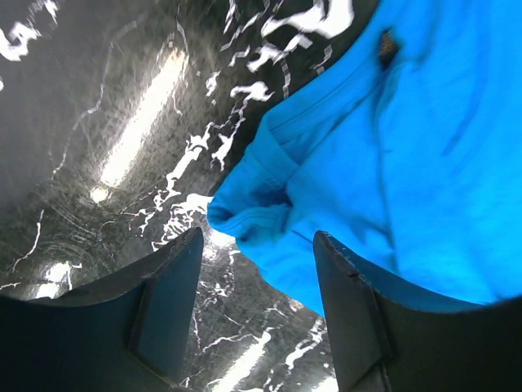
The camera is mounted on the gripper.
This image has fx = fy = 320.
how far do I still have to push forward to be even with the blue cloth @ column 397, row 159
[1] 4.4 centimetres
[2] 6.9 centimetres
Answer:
[2]
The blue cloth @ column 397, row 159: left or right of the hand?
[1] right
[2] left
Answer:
[1]
